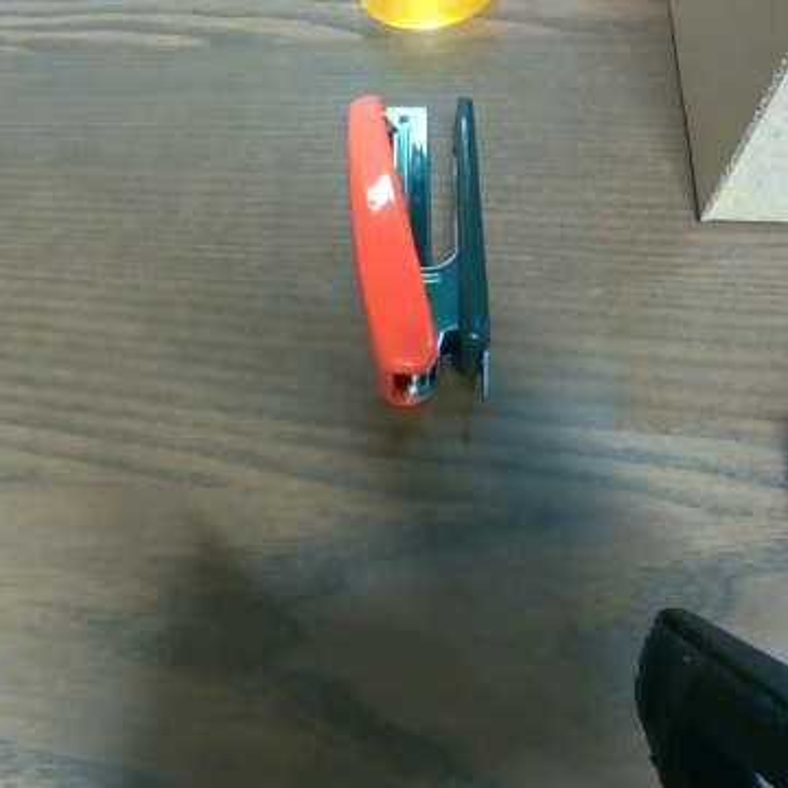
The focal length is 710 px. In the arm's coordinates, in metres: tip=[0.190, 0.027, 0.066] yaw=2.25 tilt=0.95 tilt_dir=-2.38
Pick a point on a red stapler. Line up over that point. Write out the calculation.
Red stapler: pixel (421, 294)
Spot straight below the gripper: (334, 700)
Error right in the picture ≈ 0.025 m
Error up in the picture ≈ 0.094 m
Picture right, in the arm's axes = (cos(yaw), sin(yaw)) = (cos(2.25), sin(2.25)) = (-0.628, 0.778)
Picture up, in the arm's axes = (-sin(yaw), cos(yaw)) = (-0.778, -0.628)
Move = error right · picture right + error up · picture up = 0.025 · (-0.628, 0.778) + 0.094 · (-0.778, -0.628) = (-0.089, -0.040) m
New position = tip + move = (0.190, 0.027) + (-0.089, -0.040) = (0.101, -0.013) m
Length of the move = √((-0.089)² + (-0.040)²) = 0.098 m
Lined up before moving (within 0.02 m)? 0.098 ≥ 0.02, so no
